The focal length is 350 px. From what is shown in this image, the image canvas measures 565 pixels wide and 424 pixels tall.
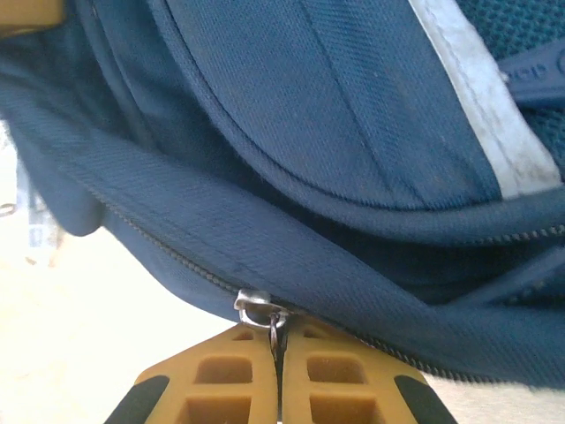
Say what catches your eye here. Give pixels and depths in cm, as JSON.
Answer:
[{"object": "slider", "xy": [254, 306], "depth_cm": 7.3}]

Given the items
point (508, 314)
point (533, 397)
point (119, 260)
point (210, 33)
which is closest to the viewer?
point (508, 314)

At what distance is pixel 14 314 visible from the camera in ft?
0.792

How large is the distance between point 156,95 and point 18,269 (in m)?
0.221

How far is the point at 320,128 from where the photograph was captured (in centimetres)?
7.8

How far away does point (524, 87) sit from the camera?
0.069 meters

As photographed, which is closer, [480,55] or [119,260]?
[480,55]

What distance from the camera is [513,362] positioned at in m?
0.060

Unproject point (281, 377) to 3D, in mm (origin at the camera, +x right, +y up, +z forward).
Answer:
(0, -32, 66)

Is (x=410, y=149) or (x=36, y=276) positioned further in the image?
(x=36, y=276)

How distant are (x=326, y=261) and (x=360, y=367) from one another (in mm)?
22

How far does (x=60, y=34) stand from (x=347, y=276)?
0.114 m

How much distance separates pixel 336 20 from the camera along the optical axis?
0.077 meters

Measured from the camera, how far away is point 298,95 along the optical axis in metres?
0.080

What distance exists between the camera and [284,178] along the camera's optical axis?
3.14 inches

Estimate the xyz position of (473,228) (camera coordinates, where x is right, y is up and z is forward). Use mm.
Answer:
(38, -4, 68)

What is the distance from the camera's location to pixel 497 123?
70mm

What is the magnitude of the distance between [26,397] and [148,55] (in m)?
0.248
